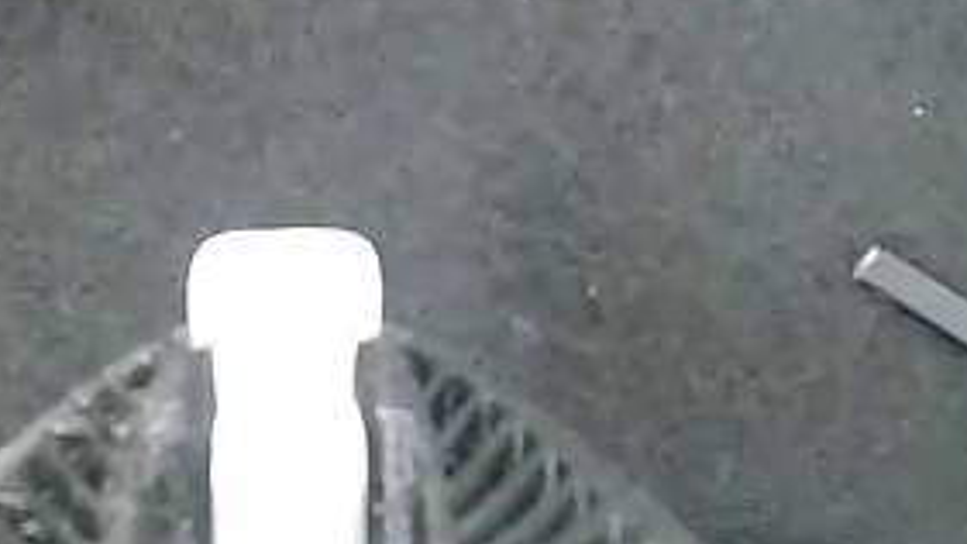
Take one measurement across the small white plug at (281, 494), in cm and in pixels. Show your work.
Real size ≈ 1.2 cm
Edge pixels: (211, 494), (366, 494)
Size in the image = 366 - 211 = 155 px
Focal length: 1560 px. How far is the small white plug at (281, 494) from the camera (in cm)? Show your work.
Depth = focal length · real size / size in the image = 1560 · 1.2 / 155 = 12.1 cm
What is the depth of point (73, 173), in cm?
17.5
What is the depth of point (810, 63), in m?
0.186
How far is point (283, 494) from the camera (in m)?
0.122
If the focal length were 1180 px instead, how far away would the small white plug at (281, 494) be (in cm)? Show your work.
Depth = focal length · real size / size in the image = 1180 · 1.2 / 155 = 9.1 cm
